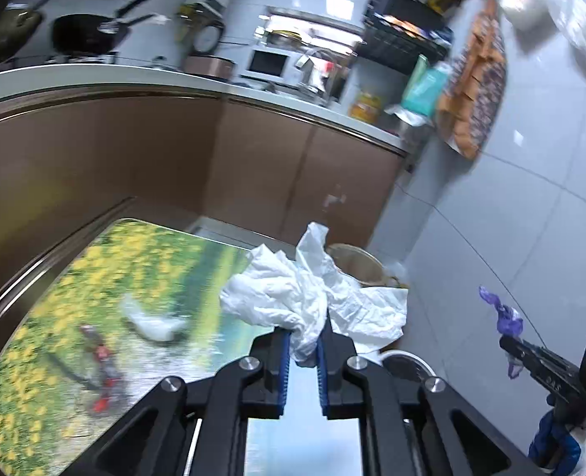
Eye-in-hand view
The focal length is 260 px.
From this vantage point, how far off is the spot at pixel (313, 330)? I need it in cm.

About 10 cm.

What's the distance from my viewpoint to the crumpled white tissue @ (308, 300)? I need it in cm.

About 11 cm.

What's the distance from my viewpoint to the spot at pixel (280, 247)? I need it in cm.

About 137 cm.

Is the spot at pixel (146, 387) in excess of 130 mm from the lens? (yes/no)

Yes.

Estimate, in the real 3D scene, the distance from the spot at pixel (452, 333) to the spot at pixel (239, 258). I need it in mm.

About 642 mm.

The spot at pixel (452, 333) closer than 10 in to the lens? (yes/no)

No.

